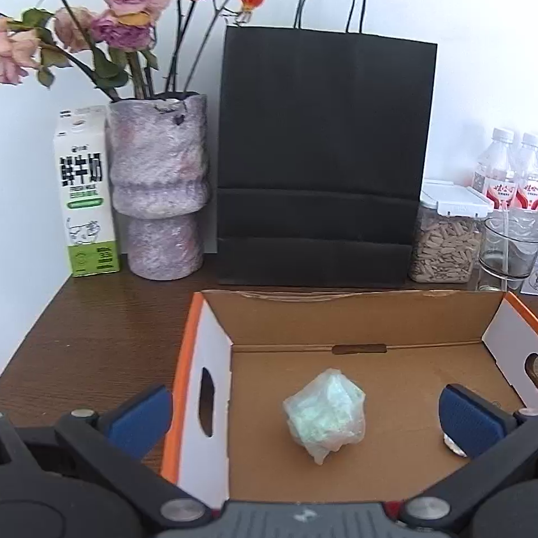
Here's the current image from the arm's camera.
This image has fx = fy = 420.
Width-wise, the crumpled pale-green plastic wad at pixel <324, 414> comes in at 6 cm.
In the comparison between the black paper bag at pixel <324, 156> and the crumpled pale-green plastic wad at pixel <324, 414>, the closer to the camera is the crumpled pale-green plastic wad.
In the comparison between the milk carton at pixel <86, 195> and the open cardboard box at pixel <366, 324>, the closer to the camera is the open cardboard box.
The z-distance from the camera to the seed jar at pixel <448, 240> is 56 cm.
